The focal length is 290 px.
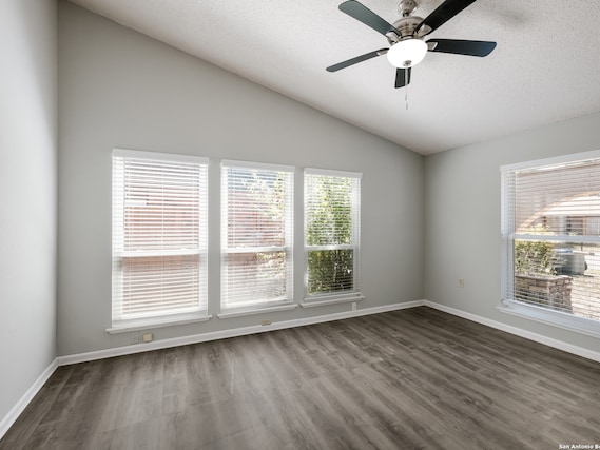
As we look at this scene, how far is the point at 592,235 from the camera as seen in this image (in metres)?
3.04

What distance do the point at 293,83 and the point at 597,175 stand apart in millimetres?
3549

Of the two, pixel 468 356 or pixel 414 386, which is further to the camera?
pixel 468 356

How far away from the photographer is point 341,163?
4422 millimetres

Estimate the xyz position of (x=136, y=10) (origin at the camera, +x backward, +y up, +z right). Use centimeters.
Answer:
(-301, 215, -163)

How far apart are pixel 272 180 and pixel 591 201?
3.65m

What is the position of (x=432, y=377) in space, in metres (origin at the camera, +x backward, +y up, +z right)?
(-2.69, -1.43, 1.25)

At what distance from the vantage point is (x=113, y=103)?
10.6 feet

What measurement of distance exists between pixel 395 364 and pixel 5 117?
383 centimetres

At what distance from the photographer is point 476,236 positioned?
13.8ft

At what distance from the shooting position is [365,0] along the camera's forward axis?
2.23 meters

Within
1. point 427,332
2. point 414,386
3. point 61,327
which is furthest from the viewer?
point 427,332

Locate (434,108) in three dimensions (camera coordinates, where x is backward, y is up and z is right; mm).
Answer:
(-3508, 1424, 1650)

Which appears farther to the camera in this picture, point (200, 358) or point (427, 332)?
point (427, 332)

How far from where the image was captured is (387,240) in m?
4.79

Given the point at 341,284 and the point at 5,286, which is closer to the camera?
the point at 5,286

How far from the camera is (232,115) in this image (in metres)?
3.78

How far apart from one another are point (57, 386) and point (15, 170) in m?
1.86

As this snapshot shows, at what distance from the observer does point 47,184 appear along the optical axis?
281cm

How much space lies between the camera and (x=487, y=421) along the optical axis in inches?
82.0

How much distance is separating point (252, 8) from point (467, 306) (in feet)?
15.2

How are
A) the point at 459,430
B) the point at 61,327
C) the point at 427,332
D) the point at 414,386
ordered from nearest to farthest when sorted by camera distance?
the point at 459,430
the point at 414,386
the point at 61,327
the point at 427,332

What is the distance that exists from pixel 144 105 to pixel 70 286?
6.78 feet
